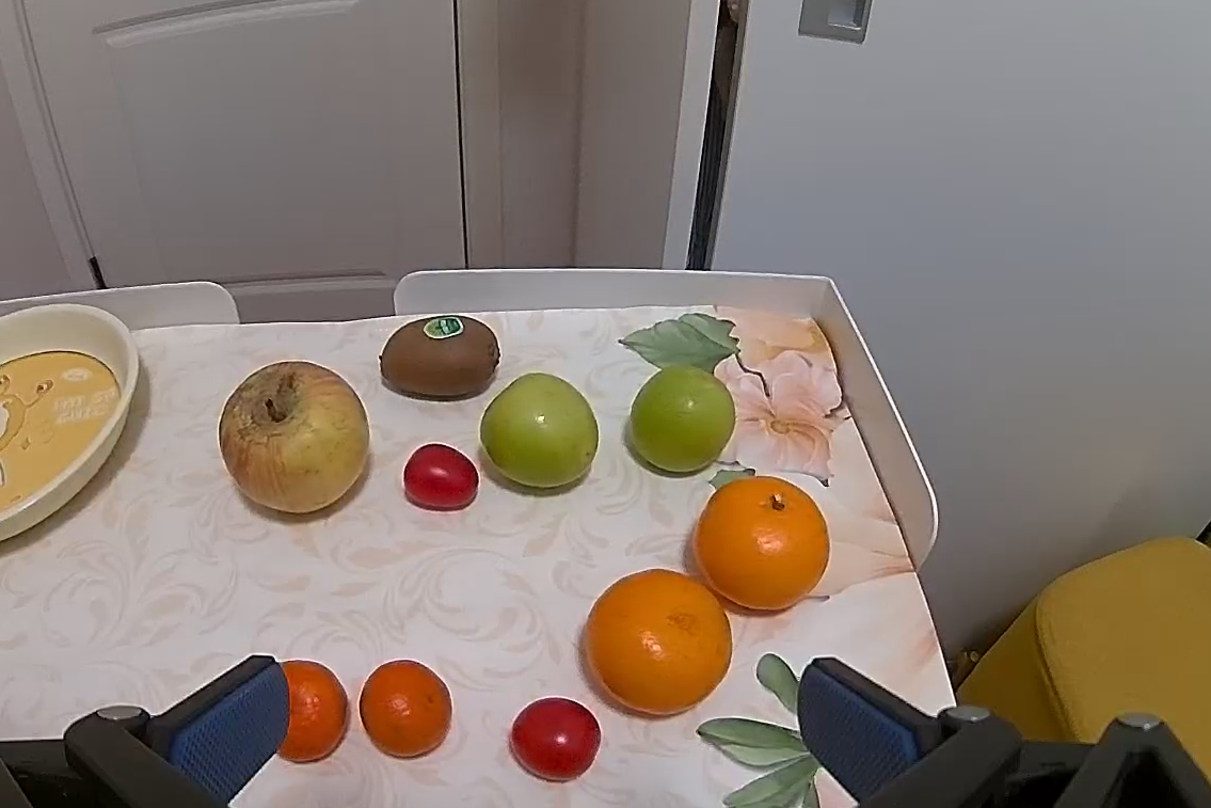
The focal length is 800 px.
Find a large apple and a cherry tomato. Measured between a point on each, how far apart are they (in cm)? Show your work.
Large apple: at (293, 437), depth ≈ 34.3 cm
Cherry tomato: at (440, 477), depth ≈ 37.4 cm
Offset across the image ≈ 6.5 cm
Depth offset = 37.4 - 34.3 = 3.1 cm
Distance = sqrt(offset across the image^2 + depth offset^2) = sqrt(6.5^2 + 3.1^2) = 7.2 cm
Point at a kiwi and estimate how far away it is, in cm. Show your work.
Location: (440, 357)
Edge pixels: (380, 358), (499, 358)
Apparent span = 499 - 380 = 119 px
Physical span ≈ 6.6 cm
Depth = focal length * physical span / apparent span = 800 * 6.6 / 119 = 44.4 cm
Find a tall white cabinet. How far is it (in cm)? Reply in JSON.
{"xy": [1062, 141], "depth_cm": 45.8}
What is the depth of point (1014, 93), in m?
0.43
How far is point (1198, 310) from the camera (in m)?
0.57
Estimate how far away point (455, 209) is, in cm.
136.0
